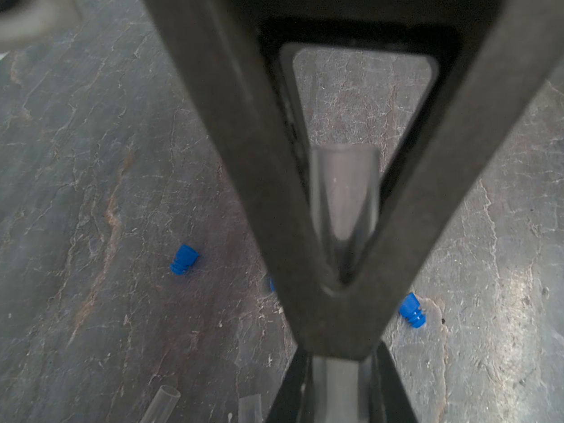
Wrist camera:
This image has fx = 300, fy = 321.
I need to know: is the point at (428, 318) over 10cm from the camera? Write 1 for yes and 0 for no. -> 1
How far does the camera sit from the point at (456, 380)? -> 19.3cm.
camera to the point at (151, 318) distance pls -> About 27.0cm from the camera.
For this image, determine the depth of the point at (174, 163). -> Approximately 32.8cm.
